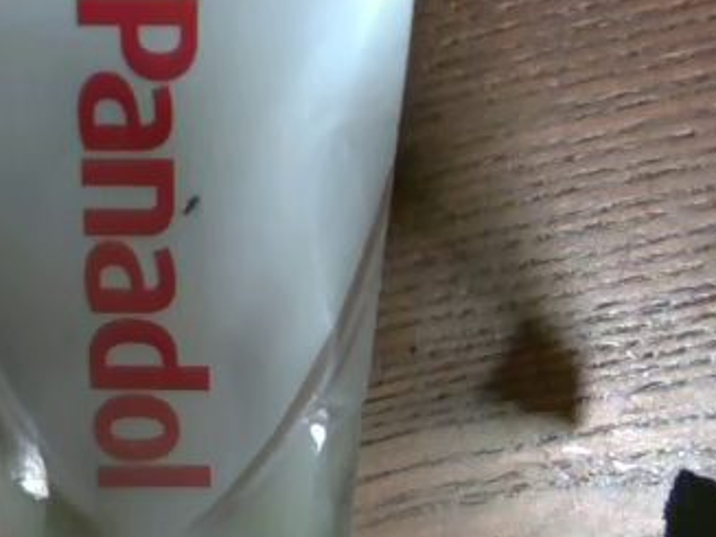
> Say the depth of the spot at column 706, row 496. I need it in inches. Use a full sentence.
The range from the camera to the spot at column 706, row 496 is 3.6 inches.
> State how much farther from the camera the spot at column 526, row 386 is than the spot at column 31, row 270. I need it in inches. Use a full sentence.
How much farther the spot at column 526, row 386 is than the spot at column 31, row 270 from the camera: 1.9 inches.
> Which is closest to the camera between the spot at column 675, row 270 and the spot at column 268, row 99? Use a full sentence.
Between the spot at column 268, row 99 and the spot at column 675, row 270, the nearer to the camera turns out to be the spot at column 268, row 99.
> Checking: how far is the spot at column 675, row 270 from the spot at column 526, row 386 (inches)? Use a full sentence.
The real-world distance between the spot at column 675, row 270 and the spot at column 526, row 386 is approximately 1.1 inches.
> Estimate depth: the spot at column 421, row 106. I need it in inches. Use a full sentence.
Relative to the camera, the spot at column 421, row 106 sits at a depth of 3.8 inches.
